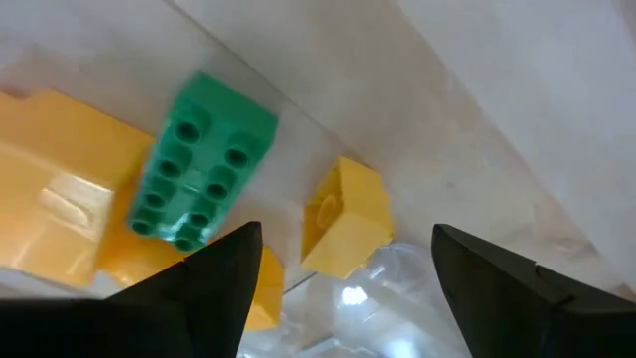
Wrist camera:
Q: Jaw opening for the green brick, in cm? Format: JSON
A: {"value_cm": 3.1}
